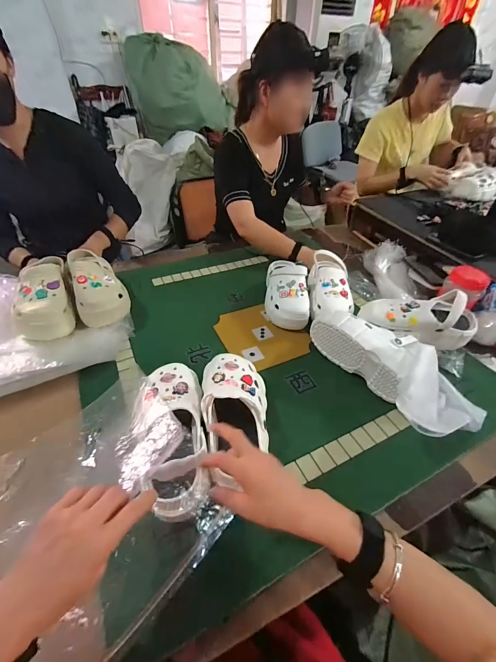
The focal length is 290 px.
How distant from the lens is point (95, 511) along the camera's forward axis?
263 mm

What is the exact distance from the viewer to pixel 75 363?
0.626 metres

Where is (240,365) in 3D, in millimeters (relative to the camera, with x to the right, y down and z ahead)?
(-14, 68, 570)

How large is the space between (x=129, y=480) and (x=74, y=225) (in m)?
0.946

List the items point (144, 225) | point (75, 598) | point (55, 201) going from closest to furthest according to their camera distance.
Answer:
point (75, 598)
point (55, 201)
point (144, 225)

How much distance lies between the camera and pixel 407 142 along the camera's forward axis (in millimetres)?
1334

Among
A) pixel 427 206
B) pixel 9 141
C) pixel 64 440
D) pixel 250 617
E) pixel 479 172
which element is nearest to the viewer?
pixel 250 617

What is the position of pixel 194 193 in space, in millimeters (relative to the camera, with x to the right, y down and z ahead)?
(-251, -640, 1350)

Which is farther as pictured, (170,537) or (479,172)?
(479,172)

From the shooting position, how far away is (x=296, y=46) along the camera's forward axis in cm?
87.3

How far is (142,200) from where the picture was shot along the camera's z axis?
2.310m

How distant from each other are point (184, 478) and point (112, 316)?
44.0 centimetres

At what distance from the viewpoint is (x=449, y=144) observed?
1431mm

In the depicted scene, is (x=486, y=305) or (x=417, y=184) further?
(x=417, y=184)

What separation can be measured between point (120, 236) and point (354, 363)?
845 millimetres

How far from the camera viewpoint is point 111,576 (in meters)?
0.346

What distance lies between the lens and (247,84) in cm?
99.0

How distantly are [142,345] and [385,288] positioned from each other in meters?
0.727

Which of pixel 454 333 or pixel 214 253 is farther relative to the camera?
pixel 214 253

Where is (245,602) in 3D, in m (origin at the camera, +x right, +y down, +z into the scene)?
(-0.003, 0.345, 0.368)

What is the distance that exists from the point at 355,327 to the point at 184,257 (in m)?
0.684

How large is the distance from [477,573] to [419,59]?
167.3cm

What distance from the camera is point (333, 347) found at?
25.92 inches
